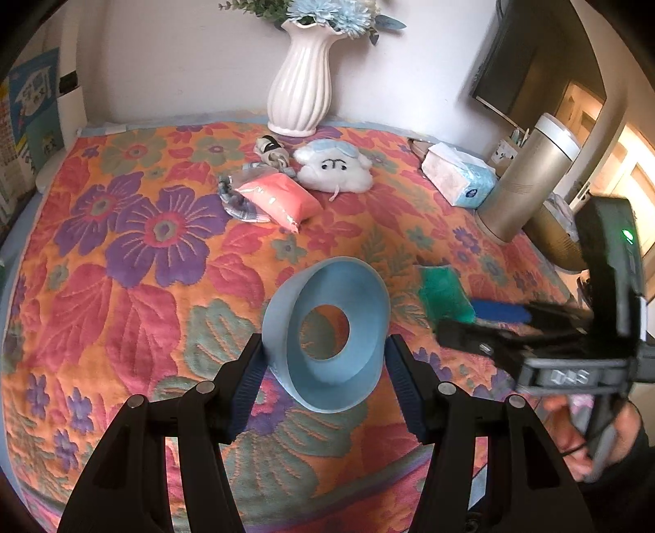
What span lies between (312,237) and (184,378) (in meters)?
0.14

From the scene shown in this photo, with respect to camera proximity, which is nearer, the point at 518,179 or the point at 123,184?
the point at 123,184

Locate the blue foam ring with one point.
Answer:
[325, 334]

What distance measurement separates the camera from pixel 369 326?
0.12m

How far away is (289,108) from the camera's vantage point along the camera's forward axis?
274mm

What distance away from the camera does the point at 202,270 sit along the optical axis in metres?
0.16

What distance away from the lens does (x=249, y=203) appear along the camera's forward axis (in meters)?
0.20

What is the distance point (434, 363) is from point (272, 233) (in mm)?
161

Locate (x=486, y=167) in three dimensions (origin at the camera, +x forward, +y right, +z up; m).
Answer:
(0.316, 0.260, 0.170)

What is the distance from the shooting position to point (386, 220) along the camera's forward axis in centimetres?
24.8

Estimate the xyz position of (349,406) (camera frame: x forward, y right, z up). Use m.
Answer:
(0.109, 0.012, -0.063)

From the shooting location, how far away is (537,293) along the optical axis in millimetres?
259

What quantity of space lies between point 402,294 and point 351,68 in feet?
1.39

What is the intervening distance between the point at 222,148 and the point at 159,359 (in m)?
0.25

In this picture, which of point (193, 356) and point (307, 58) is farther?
point (307, 58)

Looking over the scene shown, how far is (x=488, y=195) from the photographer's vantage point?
0.30 metres

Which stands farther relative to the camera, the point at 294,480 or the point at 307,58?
the point at 307,58

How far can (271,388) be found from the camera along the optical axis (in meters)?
0.13
